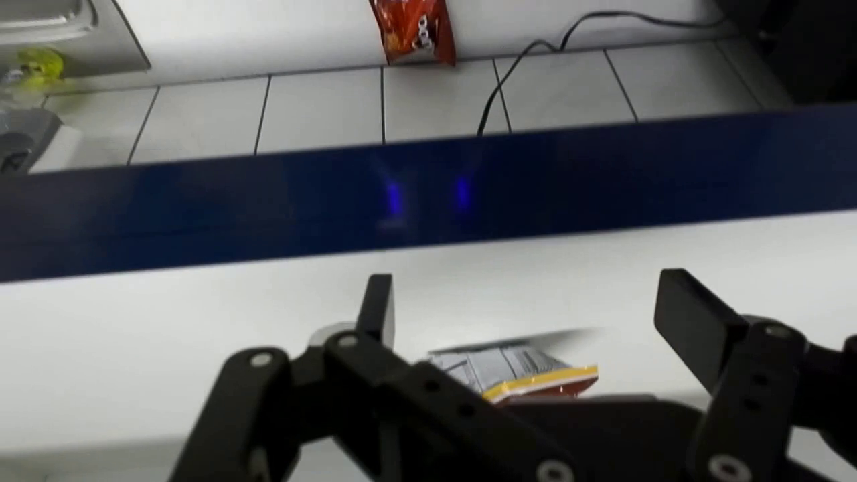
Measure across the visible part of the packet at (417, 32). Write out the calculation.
Physical size ~ 11.6 cm
Endpoints: (380, 32), (451, 32)
Size in pixels = 451 - 380 = 71 px
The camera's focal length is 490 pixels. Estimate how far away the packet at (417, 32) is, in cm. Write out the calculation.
Depth = focal length * physical size / size in pixels = 490 * 11.6 / 71 = 80.1 cm
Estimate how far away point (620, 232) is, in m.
0.230
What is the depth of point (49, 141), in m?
0.658
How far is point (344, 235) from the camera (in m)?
0.234
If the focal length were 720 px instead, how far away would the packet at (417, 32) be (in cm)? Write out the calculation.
Depth = focal length * physical size / size in pixels = 720 * 11.6 / 71 = 117.6 cm
